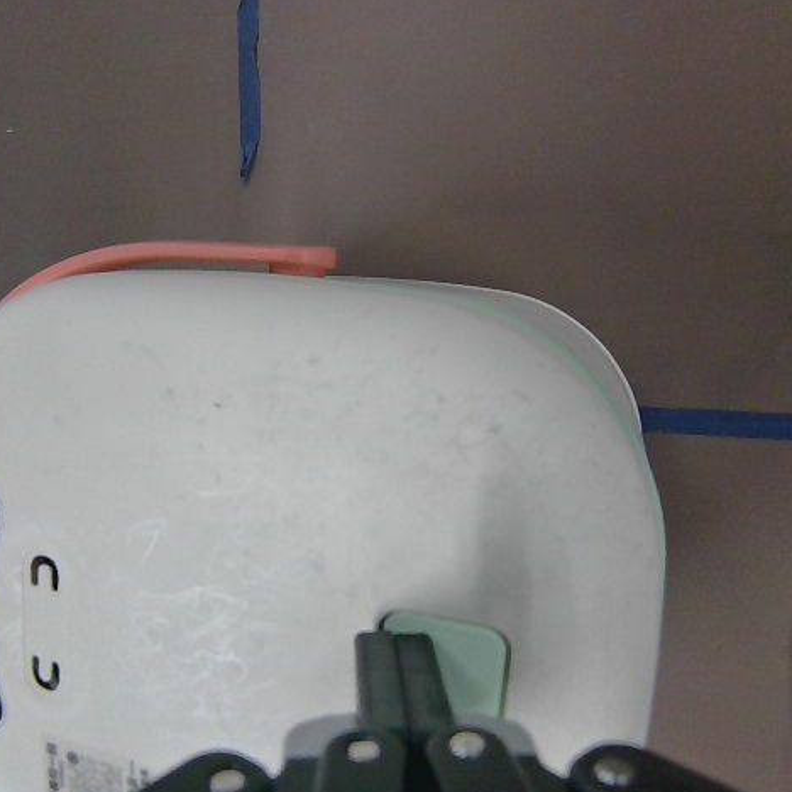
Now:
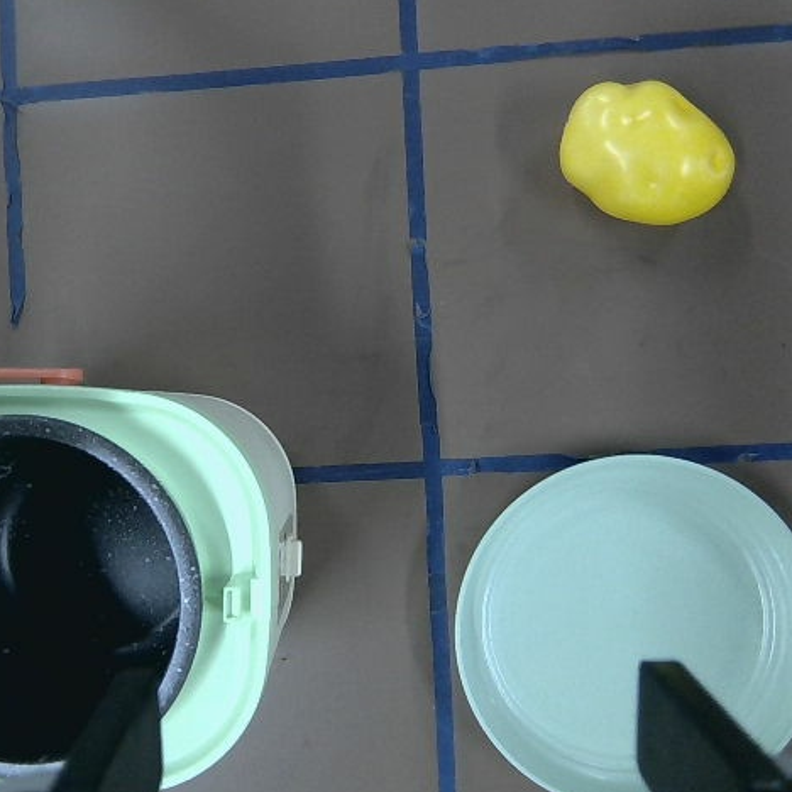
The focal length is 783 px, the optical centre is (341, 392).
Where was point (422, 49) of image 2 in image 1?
out of view
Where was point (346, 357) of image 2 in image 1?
[740, 241]
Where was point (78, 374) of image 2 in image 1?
[328, 257]
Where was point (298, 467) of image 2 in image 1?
[645, 408]
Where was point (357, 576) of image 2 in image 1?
[717, 578]
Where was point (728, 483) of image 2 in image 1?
out of view
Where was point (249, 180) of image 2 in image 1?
out of view
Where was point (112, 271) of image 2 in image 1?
[379, 100]
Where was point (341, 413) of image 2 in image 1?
[720, 330]
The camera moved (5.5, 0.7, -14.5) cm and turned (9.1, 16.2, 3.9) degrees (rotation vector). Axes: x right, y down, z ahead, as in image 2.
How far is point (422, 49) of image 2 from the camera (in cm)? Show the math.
Same point in image 1: out of view, so can't triangulate
Estimated depth ≈ 46.0 cm
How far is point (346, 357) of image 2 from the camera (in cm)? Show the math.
Same point in image 1: (740, 241)
Lens distortion: small
With the camera's turn undone = (740, 241) rotated by (-9.1, -16.2, -3.9) degrees = (480, 359)
Disparity in x = 480 − 346 = 134 px
Pixels from centre = 480 − 341 = 139 px
Depth = (focal length × move right − pixels from centre × move ahead) ÷ disparity = (783 × 5.5 − 139 × (-14.5)) ÷ 134 = (4306.5 − (-2015.5)) ÷ 134 = 6322 ÷ 134 = 47.2 cm
